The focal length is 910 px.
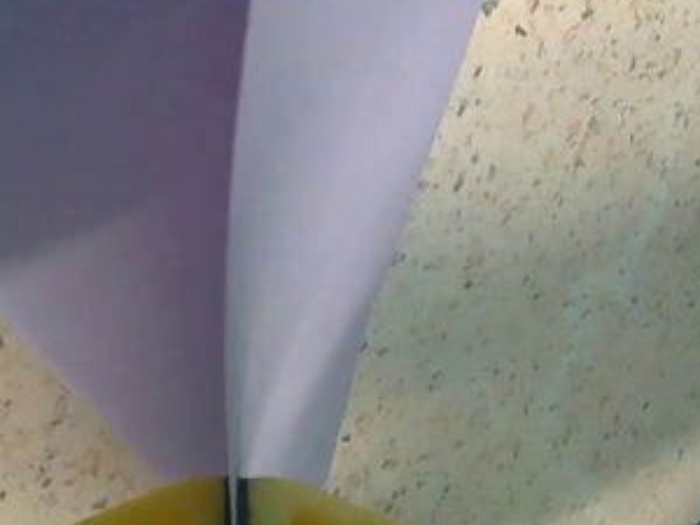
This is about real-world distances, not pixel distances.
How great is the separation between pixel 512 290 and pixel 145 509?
0.14 meters

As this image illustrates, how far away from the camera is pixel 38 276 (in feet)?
0.33

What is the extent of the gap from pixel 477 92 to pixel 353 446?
0.08 m

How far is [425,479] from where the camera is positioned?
8.80 inches

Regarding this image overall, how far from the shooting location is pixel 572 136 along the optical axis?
199mm

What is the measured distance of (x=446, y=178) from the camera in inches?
6.83

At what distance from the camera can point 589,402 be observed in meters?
0.27

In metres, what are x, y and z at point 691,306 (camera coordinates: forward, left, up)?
(0.296, -0.103, -0.013)

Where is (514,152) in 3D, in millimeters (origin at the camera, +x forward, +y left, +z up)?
(186, -32, 22)

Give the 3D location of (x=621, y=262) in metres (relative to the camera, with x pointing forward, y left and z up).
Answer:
(0.245, -0.069, 0.001)

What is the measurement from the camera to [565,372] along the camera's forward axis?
25.2 centimetres

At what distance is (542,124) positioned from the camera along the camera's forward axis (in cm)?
18.9

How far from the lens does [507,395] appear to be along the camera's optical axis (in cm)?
23.4

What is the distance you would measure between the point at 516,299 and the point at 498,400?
3.1 cm

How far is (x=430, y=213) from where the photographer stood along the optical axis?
17.5cm
